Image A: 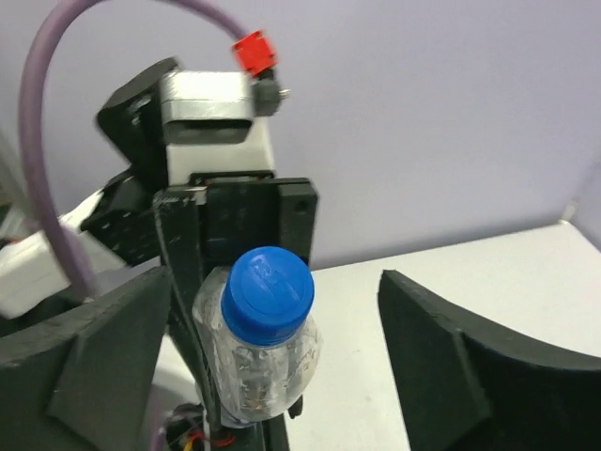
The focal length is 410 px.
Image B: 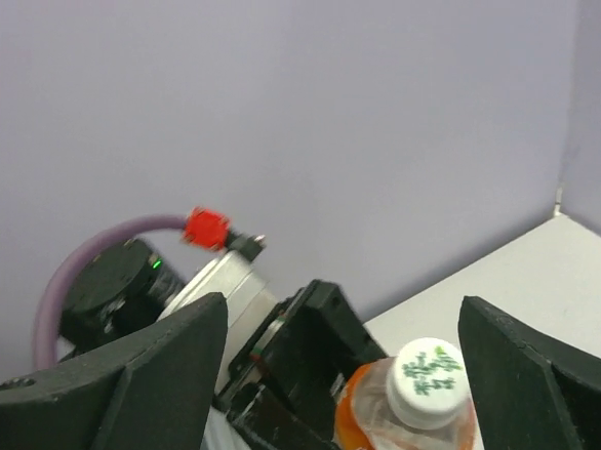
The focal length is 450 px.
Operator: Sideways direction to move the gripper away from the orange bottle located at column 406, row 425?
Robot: left
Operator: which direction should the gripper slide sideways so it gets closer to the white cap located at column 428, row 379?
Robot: right
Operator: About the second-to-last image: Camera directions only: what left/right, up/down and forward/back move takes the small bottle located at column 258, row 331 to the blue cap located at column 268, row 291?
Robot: right 0.3 centimetres, up 1.3 centimetres and back 0.1 centimetres
